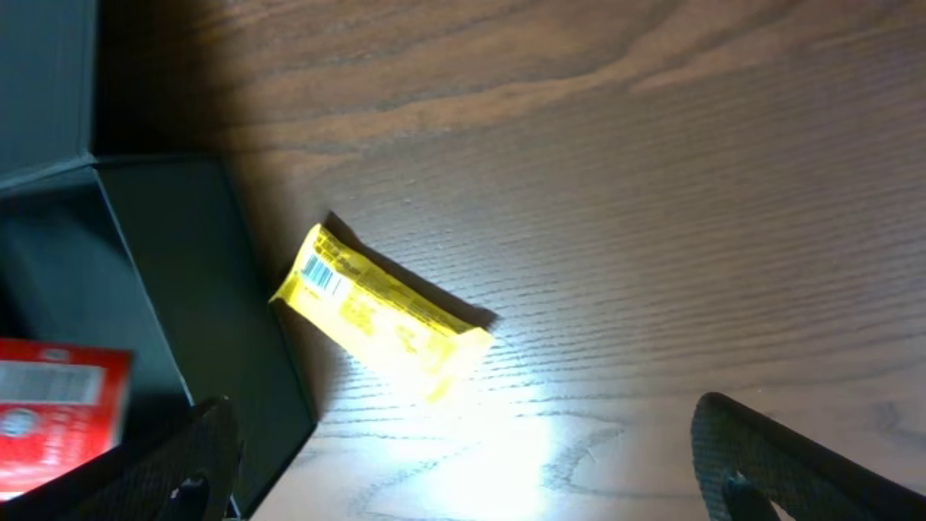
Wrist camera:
<question>What distance along the pointing axis separates the jaws from the yellow packet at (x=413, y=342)?
1) 2.1 cm
2) 14.3 cm
3) 7.6 cm
4) 4.0 cm</question>
<answer>2) 14.3 cm</answer>
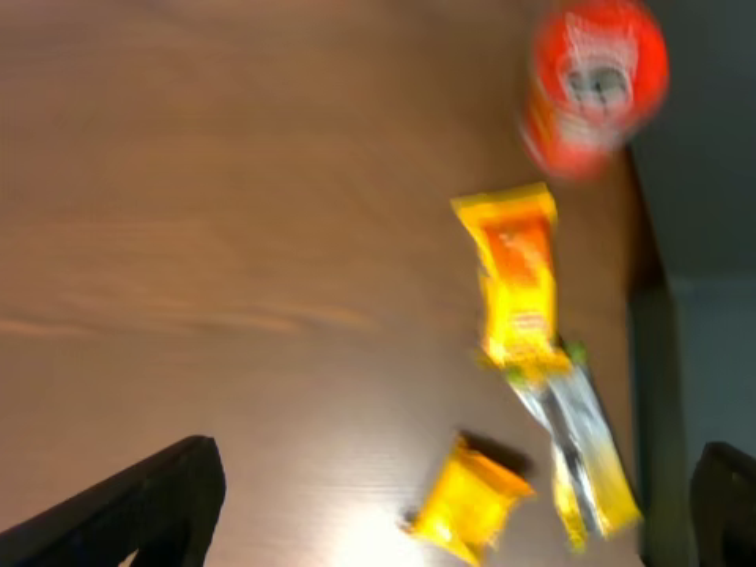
<question>What distance along the pointing axis separates the jaws from the can?
1) 22.6 cm
2) 33.6 cm</question>
<answer>1) 22.6 cm</answer>
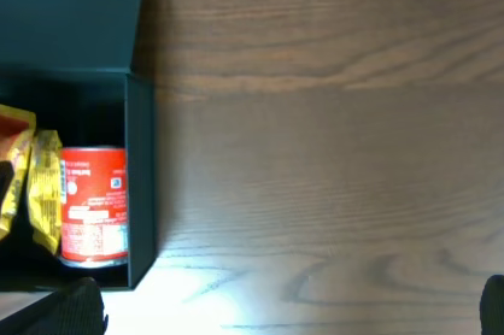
<question>What distance along the pointing axis separates the jaws from the yellow cracker packet at (x=44, y=181)?
1) 12.8 cm
2) 23.2 cm</question>
<answer>2) 23.2 cm</answer>
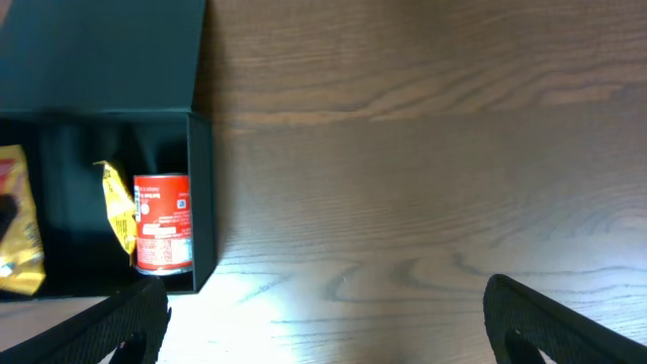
<question>What distance along the pointing axis separates the jaws from the yellow cracker packet at (x=21, y=244)?
1) 1.5 cm
2) 14.7 cm
3) 6.9 cm
4) 3.3 cm</question>
<answer>2) 14.7 cm</answer>
